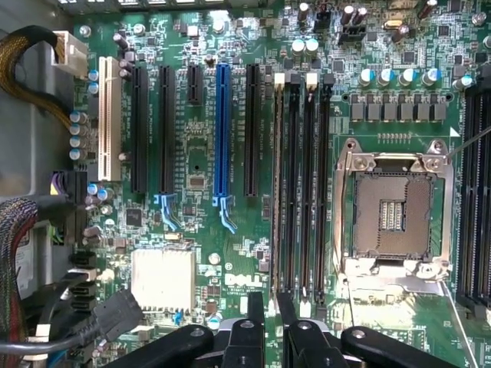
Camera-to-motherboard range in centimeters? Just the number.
21.2
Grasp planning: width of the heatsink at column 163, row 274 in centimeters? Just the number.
4.4
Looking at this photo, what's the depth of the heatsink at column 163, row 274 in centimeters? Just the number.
21.2
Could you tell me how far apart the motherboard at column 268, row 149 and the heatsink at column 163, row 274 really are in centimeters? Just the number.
11.5
